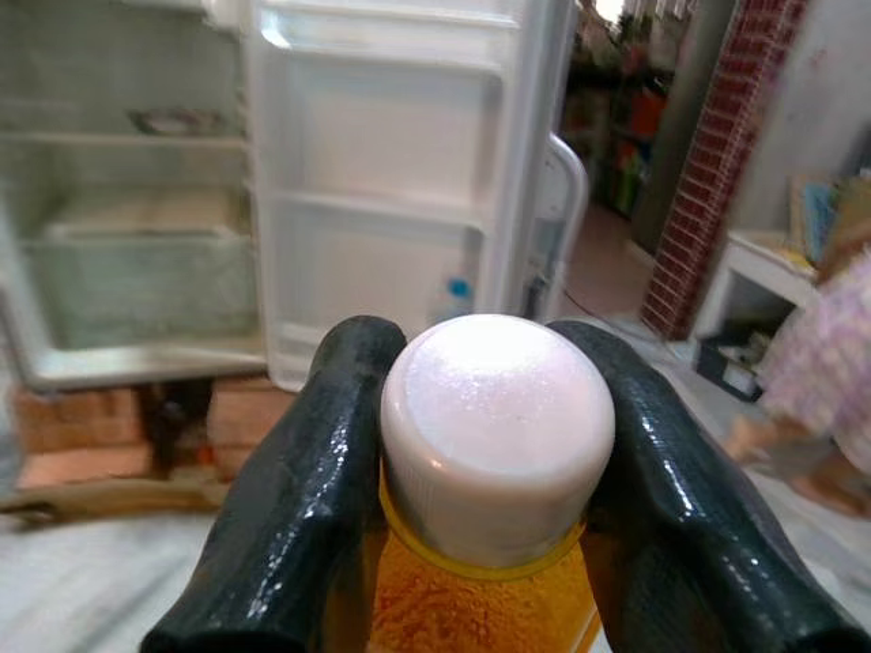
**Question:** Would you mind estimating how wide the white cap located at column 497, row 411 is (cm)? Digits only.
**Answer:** 2.7

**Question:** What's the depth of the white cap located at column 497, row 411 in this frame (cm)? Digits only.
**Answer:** 6.5

